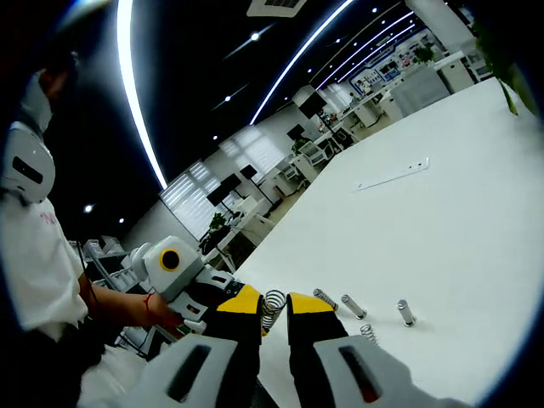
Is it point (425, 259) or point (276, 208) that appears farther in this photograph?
point (276, 208)

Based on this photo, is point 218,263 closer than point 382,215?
No

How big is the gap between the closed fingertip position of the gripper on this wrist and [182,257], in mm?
143

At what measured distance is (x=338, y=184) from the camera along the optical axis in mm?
728

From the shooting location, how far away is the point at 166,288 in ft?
0.57

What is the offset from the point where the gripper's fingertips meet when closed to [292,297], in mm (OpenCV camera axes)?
(6, -9, -27)

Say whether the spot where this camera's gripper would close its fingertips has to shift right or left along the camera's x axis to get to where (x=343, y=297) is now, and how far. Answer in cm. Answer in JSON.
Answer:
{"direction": "right", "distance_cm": 8.7}

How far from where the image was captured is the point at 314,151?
3616mm

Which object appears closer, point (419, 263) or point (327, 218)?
point (419, 263)

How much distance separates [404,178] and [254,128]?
5.79 m

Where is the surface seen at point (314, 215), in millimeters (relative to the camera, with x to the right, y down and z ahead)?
(150, 18, 671)

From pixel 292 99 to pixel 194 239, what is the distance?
5.47m

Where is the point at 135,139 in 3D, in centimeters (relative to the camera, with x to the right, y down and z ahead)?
(-238.6, -121.0, 218.4)

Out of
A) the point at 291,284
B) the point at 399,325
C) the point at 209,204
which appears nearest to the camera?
the point at 399,325

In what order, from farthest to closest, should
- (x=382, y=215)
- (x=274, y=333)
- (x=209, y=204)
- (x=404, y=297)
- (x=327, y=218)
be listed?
(x=209, y=204) > (x=327, y=218) > (x=382, y=215) > (x=274, y=333) > (x=404, y=297)

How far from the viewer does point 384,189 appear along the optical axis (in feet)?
1.40

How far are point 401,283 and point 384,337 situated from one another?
0.281 feet

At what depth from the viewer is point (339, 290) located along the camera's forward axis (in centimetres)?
29.5

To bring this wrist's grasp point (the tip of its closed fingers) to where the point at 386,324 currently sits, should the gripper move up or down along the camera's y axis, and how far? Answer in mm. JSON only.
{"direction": "down", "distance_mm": 91}

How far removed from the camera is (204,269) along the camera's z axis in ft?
0.74

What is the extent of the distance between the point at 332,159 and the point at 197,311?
1.24 metres

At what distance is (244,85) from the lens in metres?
3.36

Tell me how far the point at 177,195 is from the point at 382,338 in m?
5.04

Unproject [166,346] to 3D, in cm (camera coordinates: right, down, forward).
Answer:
(-125.7, 156.0, 131.8)

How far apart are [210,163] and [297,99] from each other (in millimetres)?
3619

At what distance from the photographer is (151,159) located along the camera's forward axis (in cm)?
238.3

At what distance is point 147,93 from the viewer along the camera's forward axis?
1659 millimetres
